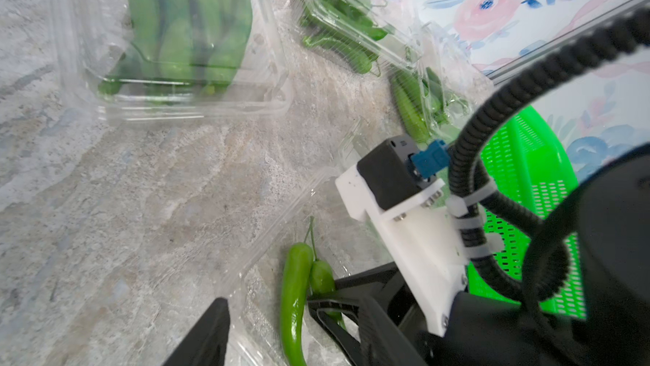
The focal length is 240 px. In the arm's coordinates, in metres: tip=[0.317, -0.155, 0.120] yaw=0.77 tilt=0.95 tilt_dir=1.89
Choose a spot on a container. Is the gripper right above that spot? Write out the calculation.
Container: at (94, 39)
Spot straight below the gripper: (219, 286)
Offset right in the picture ≈ -0.109 m
Offset up in the picture ≈ 0.157 m
Picture right, in the arm's axes = (cos(yaw), sin(yaw)) = (cos(0.77), sin(0.77)) = (0.718, 0.696)
Picture up, in the arm's axes = (-sin(yaw), cos(yaw)) = (-0.696, 0.718)
Move = offset right × picture right + offset up × picture up = -0.109 × (0.718, 0.696) + 0.157 × (-0.696, 0.718) = (-0.188, 0.037) m
Target = tip + move = (0.317, -0.155) + (-0.188, 0.037) = (0.129, -0.118) m
Length of the move = √((-0.188)² + 0.037²) = 0.192 m
Lined up (within 0.02 m)? 0.192 ≥ 0.02, so no
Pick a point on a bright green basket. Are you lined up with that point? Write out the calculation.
Bright green basket: at (512, 153)
Spot straight below the gripper: (219, 286)
Offset right in the picture ≈ 0.360 m
Offset up in the picture ≈ 0.148 m
Picture right, in the arm's axes = (cos(yaw), sin(yaw)) = (cos(0.77), sin(0.77)) = (0.718, 0.696)
Picture up, in the arm's axes = (-sin(yaw), cos(yaw)) = (-0.696, 0.718)
Move = offset right × picture right + offset up × picture up = 0.360 × (0.718, 0.696) + 0.148 × (-0.696, 0.718) = (0.155, 0.357) m
Target = tip + move = (0.317, -0.155) + (0.155, 0.357) = (0.472, 0.202) m
Length of the move = √(0.155² + 0.357²) = 0.389 m
Lined up (within 0.02 m)? 0.389 ≥ 0.02, so no
